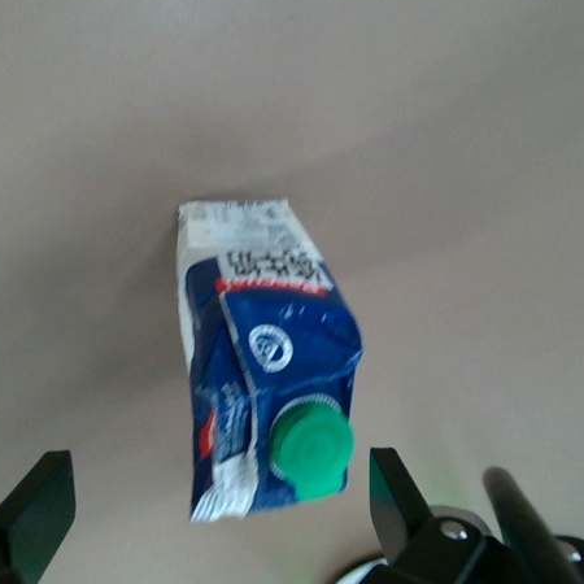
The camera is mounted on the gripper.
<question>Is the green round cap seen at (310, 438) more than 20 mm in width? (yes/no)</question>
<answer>Yes</answer>
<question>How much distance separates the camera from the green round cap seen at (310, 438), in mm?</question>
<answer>Approximately 183 mm</answer>
